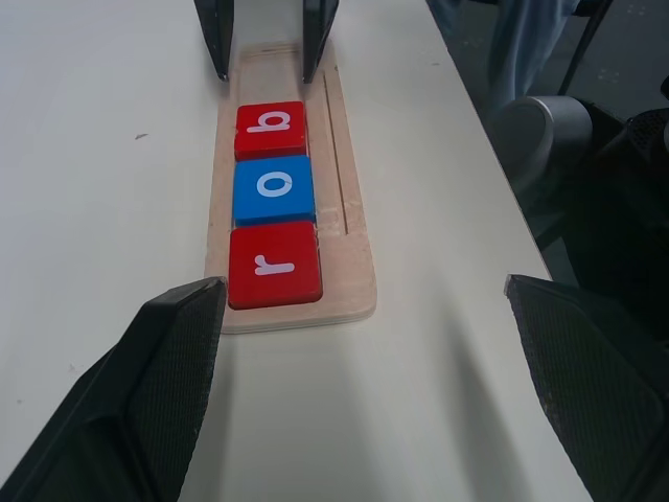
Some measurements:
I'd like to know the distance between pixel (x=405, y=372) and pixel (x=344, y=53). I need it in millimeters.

Roughly 174 mm in a straight line.

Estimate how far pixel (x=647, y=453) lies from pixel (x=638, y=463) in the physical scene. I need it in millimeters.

It's about 2 mm.

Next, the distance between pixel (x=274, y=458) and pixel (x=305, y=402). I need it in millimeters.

approx 17 mm

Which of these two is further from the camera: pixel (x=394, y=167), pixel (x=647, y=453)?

Probably pixel (x=394, y=167).

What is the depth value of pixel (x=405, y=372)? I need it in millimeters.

Somewhere near 127 mm.

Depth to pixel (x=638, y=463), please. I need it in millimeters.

61 mm from the camera.

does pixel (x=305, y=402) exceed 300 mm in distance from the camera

no

